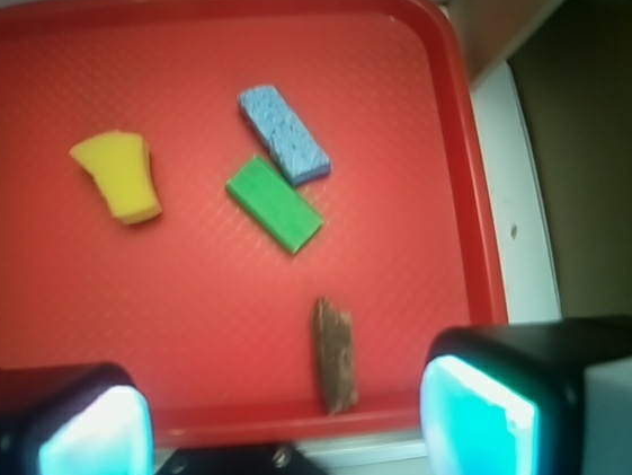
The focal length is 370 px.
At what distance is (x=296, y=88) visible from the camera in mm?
256

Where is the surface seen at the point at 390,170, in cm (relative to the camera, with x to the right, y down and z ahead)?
(5.1, -4.5, 25.7)

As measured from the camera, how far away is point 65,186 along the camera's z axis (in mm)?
225

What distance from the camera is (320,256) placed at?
242mm

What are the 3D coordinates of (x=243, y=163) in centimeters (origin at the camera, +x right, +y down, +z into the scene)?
(-4.7, -4.9, 24.3)

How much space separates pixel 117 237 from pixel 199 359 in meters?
0.09

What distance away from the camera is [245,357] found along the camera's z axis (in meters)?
0.23

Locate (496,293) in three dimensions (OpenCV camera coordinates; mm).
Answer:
(116, 36, 242)

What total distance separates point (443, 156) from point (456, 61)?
68 millimetres

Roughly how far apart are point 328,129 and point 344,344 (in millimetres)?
142

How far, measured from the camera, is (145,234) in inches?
8.98

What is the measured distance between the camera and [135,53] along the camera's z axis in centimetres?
24.4

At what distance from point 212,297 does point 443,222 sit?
161 millimetres

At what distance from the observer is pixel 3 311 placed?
0.21m

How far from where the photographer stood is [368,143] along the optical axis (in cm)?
25.8

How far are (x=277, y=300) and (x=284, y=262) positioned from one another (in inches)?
0.97

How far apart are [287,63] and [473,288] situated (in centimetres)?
19.9

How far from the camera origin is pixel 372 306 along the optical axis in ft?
0.79
